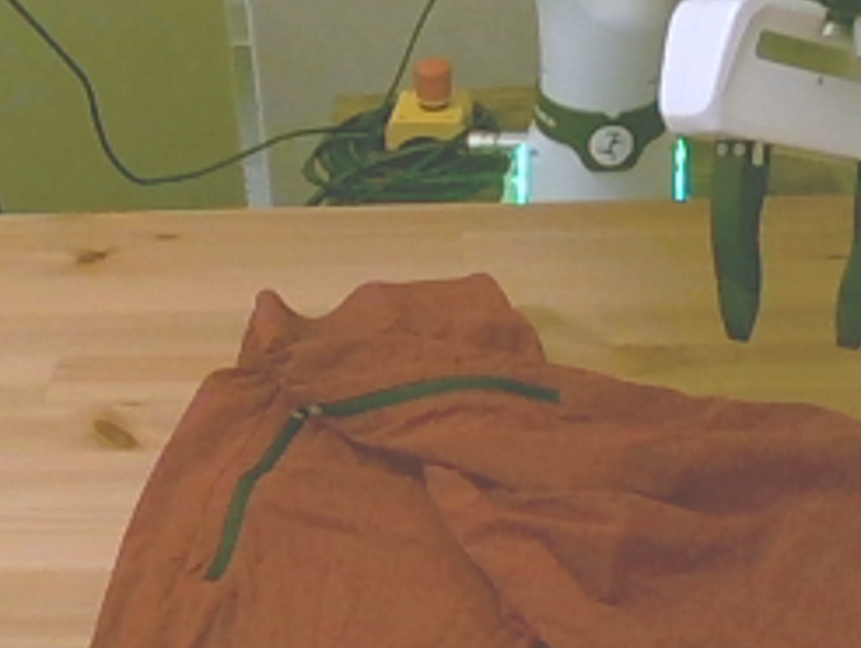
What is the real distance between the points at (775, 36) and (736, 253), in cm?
10.9
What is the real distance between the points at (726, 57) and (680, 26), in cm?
3.3
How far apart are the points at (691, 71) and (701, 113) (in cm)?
2.2
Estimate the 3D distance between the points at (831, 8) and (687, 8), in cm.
7.8
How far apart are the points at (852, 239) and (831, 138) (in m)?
0.073
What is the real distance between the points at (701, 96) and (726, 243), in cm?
8.4
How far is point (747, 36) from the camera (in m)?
0.666
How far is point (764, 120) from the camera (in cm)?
67.7
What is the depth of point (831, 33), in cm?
69.5
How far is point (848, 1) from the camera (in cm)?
68.7
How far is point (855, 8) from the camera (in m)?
0.687
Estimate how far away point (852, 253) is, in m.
0.748
